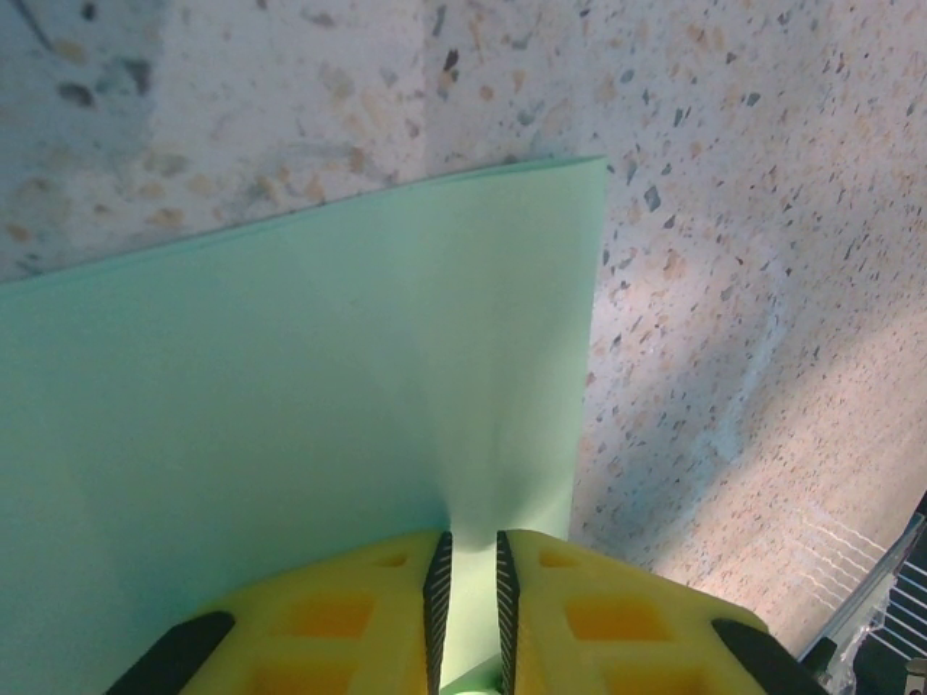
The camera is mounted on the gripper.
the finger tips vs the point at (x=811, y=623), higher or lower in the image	higher
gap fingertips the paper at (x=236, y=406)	5.0 cm
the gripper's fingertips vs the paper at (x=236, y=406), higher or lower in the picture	lower
